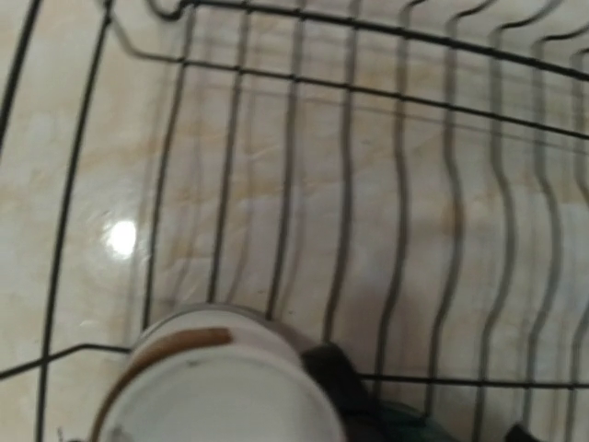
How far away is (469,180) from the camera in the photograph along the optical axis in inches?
9.56

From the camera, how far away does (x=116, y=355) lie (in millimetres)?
210

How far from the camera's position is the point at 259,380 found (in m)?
0.119

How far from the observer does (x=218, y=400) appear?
114 millimetres

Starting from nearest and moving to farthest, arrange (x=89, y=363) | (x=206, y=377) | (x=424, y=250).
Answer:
(x=206, y=377)
(x=89, y=363)
(x=424, y=250)

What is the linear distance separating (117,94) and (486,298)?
0.219 meters

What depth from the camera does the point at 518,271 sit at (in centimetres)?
23.9

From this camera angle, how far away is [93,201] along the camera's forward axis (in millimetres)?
219

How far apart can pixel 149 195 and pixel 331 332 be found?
0.111m

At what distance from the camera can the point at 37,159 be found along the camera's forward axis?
218 millimetres

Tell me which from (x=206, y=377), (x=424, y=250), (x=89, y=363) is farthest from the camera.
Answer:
(x=424, y=250)

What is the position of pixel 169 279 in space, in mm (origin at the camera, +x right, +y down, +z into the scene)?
(-57, 28, 218)

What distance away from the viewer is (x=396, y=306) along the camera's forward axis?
0.229 meters

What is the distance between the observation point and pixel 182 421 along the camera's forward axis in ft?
0.365

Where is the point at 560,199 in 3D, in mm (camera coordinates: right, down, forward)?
(156, -13, 248)

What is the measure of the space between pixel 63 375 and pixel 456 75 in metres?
0.261

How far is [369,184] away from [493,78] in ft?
0.337

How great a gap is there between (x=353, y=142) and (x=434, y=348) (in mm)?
113

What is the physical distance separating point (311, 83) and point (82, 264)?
0.482ft

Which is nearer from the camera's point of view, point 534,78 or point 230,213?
point 230,213

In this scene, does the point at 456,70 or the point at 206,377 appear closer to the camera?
the point at 206,377

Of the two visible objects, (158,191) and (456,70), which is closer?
(158,191)

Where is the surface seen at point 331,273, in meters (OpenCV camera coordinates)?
(0.020, 0.026, 0.227)
